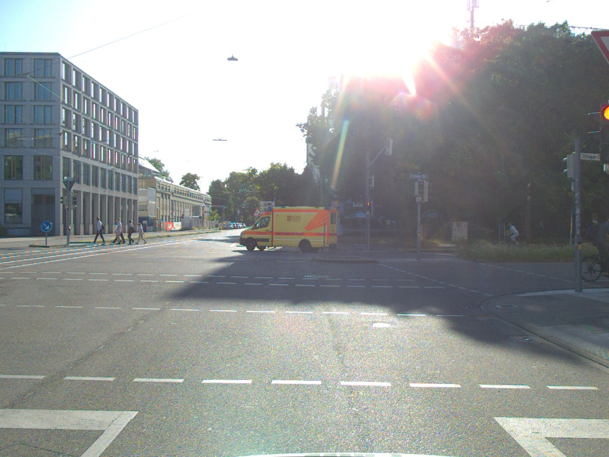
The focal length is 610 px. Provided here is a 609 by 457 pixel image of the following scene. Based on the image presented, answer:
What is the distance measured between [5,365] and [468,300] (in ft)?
31.9

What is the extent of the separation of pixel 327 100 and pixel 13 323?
144 ft

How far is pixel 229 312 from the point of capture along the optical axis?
36.6ft

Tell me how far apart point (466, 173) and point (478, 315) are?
35367mm

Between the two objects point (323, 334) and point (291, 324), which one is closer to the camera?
point (323, 334)

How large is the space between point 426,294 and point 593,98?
112ft

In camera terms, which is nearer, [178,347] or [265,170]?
[178,347]

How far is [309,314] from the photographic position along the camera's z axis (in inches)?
435

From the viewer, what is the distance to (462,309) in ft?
39.5

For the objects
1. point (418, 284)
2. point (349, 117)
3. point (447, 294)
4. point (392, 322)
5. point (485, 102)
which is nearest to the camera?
point (392, 322)

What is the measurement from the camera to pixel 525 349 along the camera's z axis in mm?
8167

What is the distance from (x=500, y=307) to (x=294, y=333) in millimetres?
5047

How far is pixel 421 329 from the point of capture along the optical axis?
9.61 meters

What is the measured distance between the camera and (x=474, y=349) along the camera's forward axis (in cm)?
806

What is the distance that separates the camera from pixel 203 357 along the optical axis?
7.48 metres

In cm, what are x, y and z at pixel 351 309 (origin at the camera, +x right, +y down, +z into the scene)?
(90, 148, 1174)

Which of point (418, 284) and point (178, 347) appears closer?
point (178, 347)

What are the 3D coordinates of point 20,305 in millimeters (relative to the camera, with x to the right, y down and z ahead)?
(-5188, 1345, 11391)

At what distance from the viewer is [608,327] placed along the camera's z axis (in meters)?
9.41

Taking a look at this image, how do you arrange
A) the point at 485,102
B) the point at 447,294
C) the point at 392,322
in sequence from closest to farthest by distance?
the point at 392,322 < the point at 447,294 < the point at 485,102

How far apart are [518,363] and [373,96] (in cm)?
4068

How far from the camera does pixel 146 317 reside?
33.6 ft

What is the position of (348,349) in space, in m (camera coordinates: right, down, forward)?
(0.57, 1.50, 7.99)
